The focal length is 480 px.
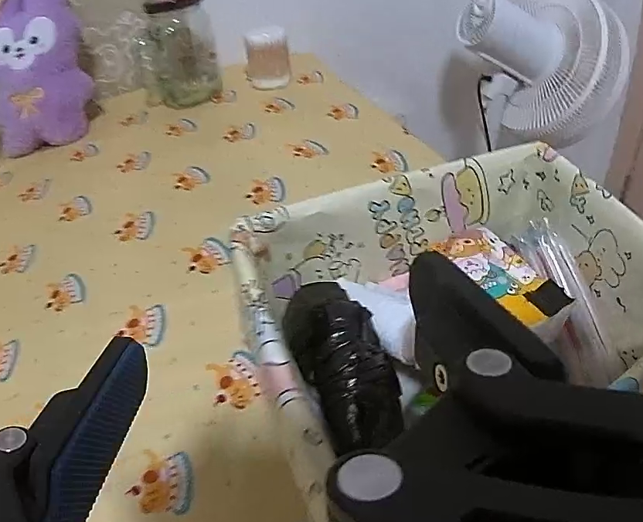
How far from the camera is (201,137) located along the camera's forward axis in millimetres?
495

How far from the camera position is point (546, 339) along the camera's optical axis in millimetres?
214

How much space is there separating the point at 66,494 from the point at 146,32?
1.827ft

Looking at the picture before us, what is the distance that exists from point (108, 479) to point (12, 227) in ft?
0.98

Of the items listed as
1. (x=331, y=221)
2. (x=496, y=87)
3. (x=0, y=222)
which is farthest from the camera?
(x=496, y=87)

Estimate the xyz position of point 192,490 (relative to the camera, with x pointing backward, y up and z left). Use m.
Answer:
(-0.224, -0.122, 0.066)

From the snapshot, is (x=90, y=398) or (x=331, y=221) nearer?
(x=90, y=398)

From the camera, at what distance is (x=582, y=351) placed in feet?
0.73

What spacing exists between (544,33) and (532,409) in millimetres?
735

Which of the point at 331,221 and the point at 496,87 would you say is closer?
the point at 331,221

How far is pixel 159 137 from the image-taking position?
1.660 feet

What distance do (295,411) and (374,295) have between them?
10.0 cm

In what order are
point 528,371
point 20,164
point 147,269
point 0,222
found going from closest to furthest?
point 528,371 < point 147,269 < point 0,222 < point 20,164

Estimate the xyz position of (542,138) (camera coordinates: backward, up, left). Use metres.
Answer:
(-0.676, 0.185, -0.350)

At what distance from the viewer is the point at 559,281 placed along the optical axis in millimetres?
232

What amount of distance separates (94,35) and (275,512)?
620 millimetres

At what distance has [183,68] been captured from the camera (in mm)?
526

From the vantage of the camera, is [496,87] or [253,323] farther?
[496,87]

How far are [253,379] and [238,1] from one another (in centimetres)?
55.4

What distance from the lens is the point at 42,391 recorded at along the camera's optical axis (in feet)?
0.88

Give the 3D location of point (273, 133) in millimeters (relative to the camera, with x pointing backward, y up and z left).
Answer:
(-486, 133, 50)

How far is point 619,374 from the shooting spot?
0.737 feet

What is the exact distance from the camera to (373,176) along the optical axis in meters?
0.42
